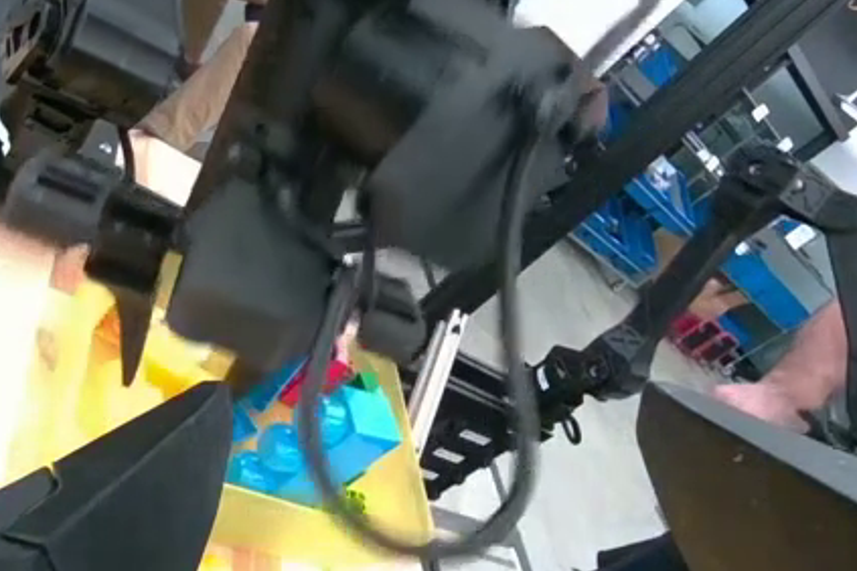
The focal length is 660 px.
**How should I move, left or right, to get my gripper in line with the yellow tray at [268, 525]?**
Left

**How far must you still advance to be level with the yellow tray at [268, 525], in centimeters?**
23.0 centimeters

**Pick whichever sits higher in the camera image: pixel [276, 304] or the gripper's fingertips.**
Pixel [276, 304]

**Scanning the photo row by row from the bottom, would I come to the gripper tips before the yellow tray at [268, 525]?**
No

